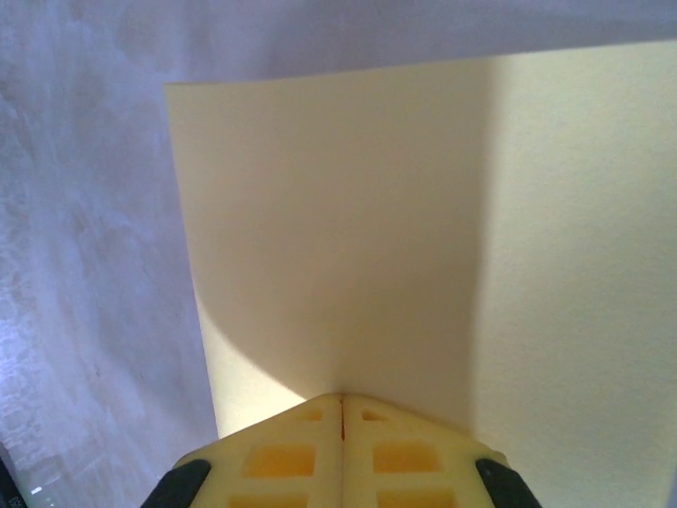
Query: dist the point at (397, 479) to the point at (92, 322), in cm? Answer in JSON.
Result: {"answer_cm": 17.0}
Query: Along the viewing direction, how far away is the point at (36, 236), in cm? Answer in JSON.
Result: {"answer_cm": 21.2}
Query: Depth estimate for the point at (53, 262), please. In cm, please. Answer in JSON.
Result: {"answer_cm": 20.1}
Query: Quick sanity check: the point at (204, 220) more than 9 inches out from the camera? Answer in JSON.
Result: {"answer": false}
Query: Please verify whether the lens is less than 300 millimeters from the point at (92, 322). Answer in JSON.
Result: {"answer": true}
